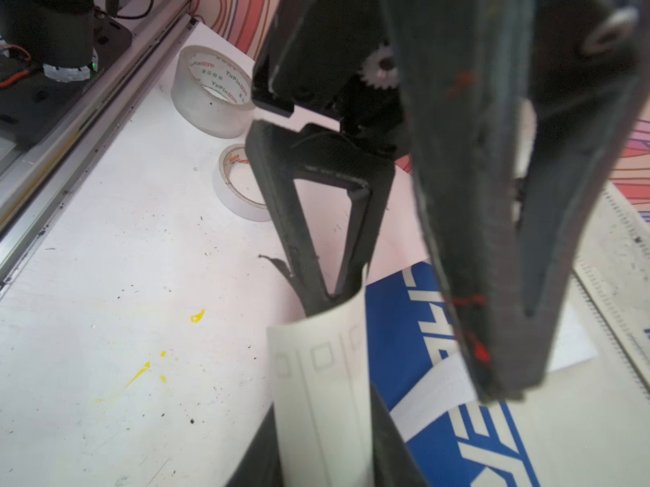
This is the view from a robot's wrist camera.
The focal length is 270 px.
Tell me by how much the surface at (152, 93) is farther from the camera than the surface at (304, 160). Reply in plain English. 0.216 m, approximately.
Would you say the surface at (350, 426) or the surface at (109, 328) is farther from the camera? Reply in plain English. The surface at (109, 328), by depth.
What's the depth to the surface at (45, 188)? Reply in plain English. Its depth is about 0.226 m.
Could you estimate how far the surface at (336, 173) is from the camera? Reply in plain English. The camera is 0.120 m from the surface at (336, 173).
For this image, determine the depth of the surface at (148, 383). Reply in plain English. 0.208 m or so.
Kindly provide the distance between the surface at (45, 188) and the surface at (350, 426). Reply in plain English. About 0.294 m apart.
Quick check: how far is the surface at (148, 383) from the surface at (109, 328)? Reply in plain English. Roughly 0.049 m in a straight line.
